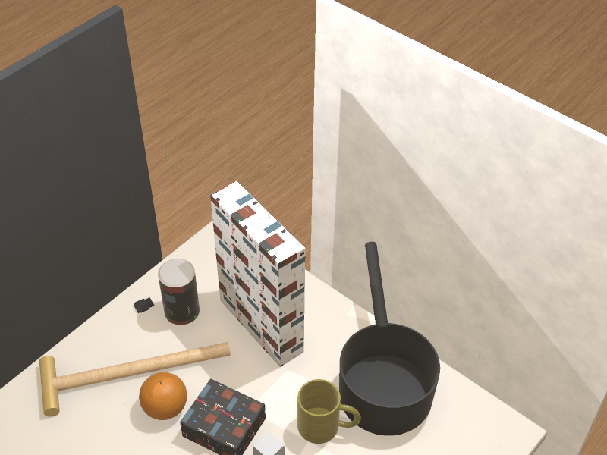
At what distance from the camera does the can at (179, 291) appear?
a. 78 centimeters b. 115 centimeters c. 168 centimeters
c. 168 centimeters
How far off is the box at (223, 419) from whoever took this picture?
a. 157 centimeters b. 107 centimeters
a. 157 centimeters
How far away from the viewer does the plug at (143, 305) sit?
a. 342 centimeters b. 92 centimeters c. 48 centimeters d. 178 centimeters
d. 178 centimeters
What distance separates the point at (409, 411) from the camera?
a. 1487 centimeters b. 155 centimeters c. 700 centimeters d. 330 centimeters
b. 155 centimeters
